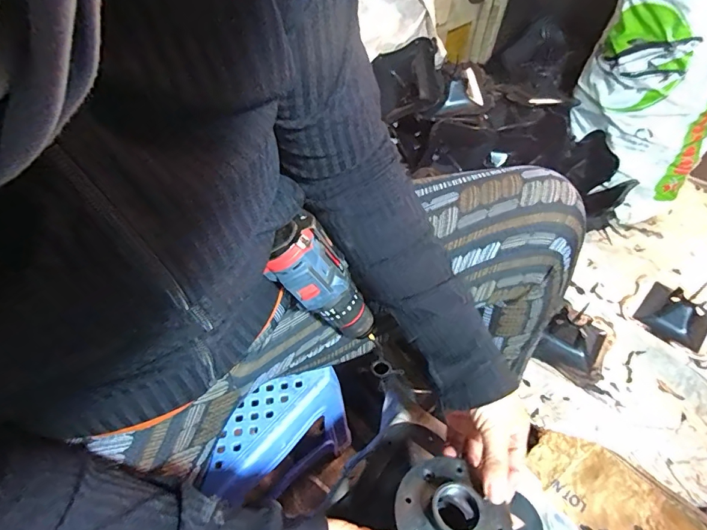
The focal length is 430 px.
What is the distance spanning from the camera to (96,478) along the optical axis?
28.0cm

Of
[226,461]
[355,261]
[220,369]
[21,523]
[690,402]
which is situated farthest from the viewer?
[690,402]

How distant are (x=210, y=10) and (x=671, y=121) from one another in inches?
47.48

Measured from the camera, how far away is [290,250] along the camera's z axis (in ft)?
1.192

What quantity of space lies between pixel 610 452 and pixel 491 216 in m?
0.521

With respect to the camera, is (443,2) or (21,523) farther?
(443,2)

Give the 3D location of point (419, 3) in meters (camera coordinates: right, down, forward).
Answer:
(0.184, -0.729, 1.257)

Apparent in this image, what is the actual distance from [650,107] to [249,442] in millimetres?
1162

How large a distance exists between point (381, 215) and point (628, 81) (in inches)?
39.33

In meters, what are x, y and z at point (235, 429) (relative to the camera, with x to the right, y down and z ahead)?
(-0.139, 0.195, 0.485)

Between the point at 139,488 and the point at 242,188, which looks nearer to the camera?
the point at 242,188

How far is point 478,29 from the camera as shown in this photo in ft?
5.075

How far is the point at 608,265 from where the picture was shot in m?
1.074

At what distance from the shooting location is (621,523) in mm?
655

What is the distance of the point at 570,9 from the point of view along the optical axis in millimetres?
1298

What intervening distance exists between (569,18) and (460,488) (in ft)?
4.650

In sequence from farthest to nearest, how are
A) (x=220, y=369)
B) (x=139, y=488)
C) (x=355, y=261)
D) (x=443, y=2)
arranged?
1. (x=443, y=2)
2. (x=355, y=261)
3. (x=220, y=369)
4. (x=139, y=488)

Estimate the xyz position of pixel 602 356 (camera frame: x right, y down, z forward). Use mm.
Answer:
(505, 188, 866)

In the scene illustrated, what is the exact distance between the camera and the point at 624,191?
1.068 metres

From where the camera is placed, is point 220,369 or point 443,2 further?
point 443,2

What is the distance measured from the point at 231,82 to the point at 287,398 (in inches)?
15.55

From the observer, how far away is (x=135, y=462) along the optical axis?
345mm

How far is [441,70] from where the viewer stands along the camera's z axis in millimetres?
1126
